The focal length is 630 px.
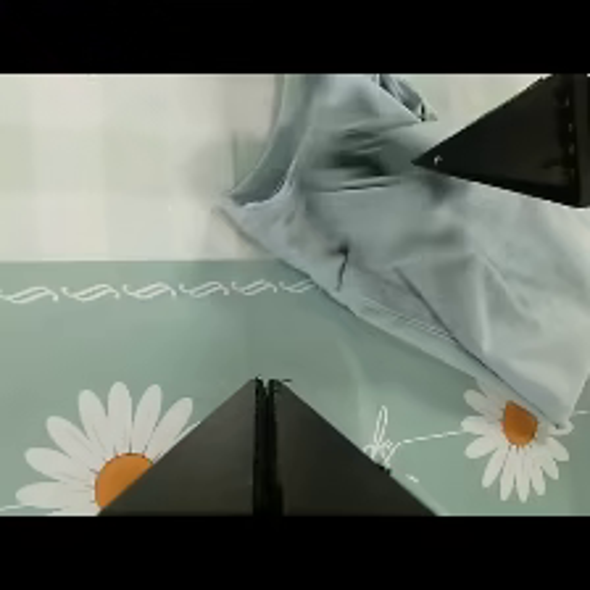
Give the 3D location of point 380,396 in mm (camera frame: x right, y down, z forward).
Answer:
(74, 64, 444)

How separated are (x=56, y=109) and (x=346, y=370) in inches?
9.65

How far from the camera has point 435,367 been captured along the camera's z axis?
46.9cm

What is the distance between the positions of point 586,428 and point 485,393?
0.114m

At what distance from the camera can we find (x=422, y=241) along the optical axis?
1.464 feet

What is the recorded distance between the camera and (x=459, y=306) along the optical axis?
18.02 inches

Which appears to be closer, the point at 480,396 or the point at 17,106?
the point at 17,106

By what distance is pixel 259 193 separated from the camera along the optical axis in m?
0.416

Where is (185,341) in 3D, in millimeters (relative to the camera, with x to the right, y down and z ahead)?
(-54, 22, 385)

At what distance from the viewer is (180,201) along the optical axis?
392 mm

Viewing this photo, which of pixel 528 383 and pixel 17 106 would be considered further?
pixel 528 383

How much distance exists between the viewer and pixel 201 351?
0.389 meters

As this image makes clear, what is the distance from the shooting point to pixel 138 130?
15.12 inches

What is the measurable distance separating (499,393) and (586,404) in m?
0.098

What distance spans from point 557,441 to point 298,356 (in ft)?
0.813

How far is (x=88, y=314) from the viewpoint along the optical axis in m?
0.361

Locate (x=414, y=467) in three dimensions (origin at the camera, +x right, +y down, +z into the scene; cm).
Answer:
(10.0, 11.6, 45.1)

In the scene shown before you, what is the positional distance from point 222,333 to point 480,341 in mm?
196

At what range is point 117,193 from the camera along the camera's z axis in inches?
14.76

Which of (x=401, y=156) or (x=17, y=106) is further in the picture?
(x=401, y=156)

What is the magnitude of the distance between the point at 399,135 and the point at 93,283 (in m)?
0.237
